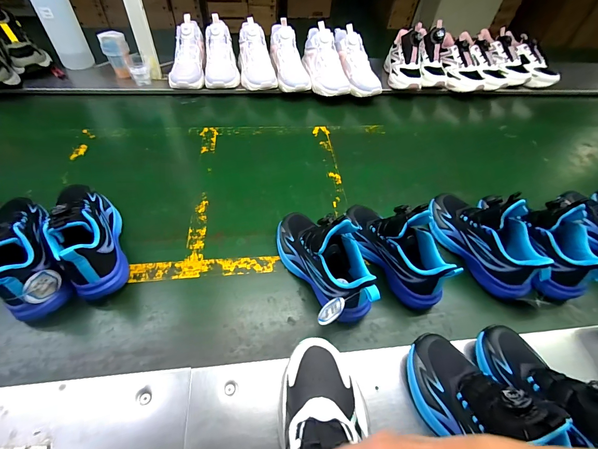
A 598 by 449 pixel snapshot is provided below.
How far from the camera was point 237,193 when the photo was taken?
668 millimetres

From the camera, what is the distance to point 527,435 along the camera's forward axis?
0.909 ft

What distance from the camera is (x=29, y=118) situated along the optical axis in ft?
2.763

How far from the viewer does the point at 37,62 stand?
88.9cm

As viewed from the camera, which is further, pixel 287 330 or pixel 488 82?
pixel 488 82

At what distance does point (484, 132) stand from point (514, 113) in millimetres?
410

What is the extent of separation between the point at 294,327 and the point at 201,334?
146mm

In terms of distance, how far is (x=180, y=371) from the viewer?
0.421 meters

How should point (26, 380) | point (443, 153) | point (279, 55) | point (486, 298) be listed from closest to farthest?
point (26, 380) < point (486, 298) < point (443, 153) < point (279, 55)

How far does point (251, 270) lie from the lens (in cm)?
55.0

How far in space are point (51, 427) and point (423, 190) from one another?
77.8 cm

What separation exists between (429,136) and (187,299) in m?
0.785

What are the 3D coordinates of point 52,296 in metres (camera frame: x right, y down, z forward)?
(-0.376, 0.110, 0.459)

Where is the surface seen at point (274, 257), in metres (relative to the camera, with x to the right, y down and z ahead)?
(-0.046, 0.062, 0.569)

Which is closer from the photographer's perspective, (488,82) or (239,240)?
(239,240)

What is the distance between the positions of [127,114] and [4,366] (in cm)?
84.9

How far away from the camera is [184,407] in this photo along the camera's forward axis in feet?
1.287

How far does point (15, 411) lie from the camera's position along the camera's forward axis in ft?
1.251

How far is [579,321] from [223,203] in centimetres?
70.4

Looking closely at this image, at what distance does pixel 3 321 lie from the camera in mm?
479

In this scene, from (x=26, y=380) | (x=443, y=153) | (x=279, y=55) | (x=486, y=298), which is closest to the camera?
(x=26, y=380)

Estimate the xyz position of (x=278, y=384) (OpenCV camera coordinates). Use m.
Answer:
(-0.029, 0.219, 0.413)

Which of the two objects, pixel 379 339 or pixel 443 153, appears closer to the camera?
pixel 379 339
